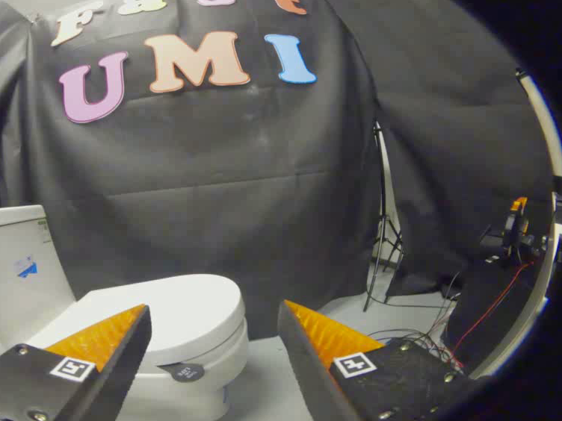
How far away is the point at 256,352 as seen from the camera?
78.9 centimetres

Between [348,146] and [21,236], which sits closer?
[21,236]

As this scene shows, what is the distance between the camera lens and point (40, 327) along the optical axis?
25.2cm

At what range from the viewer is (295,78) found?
848mm

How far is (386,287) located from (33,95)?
2019 millimetres

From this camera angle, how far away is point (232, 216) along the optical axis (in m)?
0.830

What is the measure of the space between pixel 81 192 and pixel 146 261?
15.50 inches

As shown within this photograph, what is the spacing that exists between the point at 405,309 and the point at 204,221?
100.8 cm

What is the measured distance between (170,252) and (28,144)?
2.638 ft

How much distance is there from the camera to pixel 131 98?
0.690 m

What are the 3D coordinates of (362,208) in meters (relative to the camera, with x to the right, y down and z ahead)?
(0.346, -0.010, 1.000)

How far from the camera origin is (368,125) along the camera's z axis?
0.951 meters

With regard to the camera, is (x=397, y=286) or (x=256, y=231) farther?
(x=397, y=286)

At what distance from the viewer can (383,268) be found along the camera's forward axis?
1312mm

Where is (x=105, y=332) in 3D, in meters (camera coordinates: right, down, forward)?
(-0.081, 0.071, 0.082)

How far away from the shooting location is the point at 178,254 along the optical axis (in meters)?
0.789

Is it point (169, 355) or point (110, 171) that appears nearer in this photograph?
point (169, 355)

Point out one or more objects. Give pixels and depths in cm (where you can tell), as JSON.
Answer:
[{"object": "light stand", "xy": [383, 236], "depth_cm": 104.1}, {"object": "toilet lid", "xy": [181, 310]}, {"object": "black cloth wall", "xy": [196, 184], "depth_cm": 79.4}, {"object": "small dark tag", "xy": [184, 371]}, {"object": "pale floor", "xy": [270, 385], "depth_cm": 58.6}]
